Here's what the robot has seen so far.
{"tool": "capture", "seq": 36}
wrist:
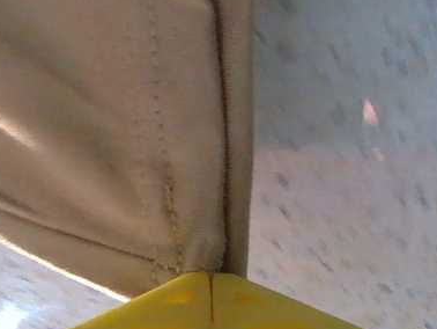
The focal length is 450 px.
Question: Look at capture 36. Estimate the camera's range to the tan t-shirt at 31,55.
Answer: Around 12.0 cm

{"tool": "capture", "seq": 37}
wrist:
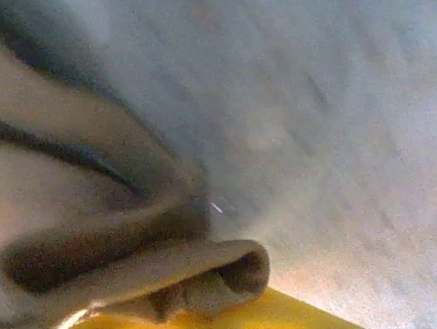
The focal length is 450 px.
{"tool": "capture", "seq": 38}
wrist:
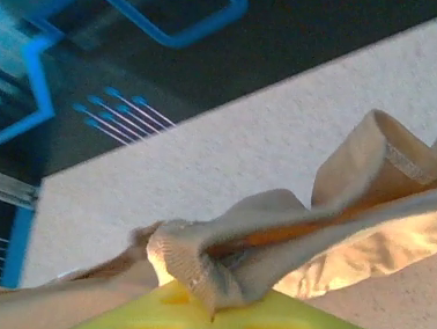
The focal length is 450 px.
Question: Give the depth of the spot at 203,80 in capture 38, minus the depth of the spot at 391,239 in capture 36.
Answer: 50.9 cm

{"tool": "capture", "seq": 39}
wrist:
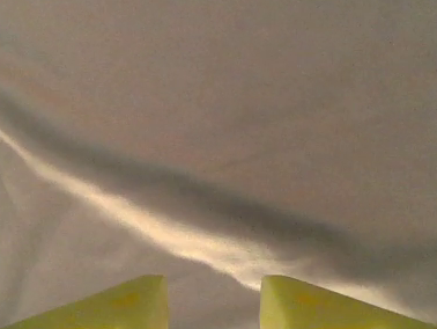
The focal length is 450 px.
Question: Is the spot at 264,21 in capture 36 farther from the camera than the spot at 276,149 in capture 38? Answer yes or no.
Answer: No

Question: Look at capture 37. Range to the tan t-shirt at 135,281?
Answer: Around 8.0 cm

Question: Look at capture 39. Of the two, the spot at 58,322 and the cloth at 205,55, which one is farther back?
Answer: The cloth at 205,55

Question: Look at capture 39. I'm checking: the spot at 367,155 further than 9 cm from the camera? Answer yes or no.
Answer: Yes

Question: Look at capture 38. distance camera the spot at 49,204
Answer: Around 87.4 cm

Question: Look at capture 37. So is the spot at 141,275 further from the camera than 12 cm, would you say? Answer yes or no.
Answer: No

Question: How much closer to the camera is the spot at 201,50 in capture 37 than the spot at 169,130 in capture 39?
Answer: 12.8 cm

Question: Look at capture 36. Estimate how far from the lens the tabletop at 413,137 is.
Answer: Around 11.1 cm

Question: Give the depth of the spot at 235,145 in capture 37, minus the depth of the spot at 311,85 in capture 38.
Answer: -52.9 cm

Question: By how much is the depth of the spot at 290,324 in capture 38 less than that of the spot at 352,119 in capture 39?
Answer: 9.2 cm

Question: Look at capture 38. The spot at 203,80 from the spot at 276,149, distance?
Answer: Around 14.4 cm

